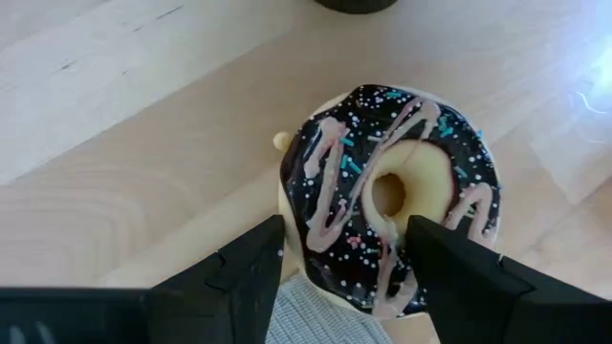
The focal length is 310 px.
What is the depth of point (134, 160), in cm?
11.3
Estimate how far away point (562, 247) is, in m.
0.136
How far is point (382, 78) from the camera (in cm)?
13.4
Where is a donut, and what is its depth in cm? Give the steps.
Location: (383, 132)
Edge pixels: (306, 273), (464, 118)
Size in the image = √((464 - 306)² + (273 - 118)²) = 221 px
Physical size ≈ 7.5 cm
Distance = focal length × physical size / size in the image = 310 × 7.5 / 221 = 10.5 cm
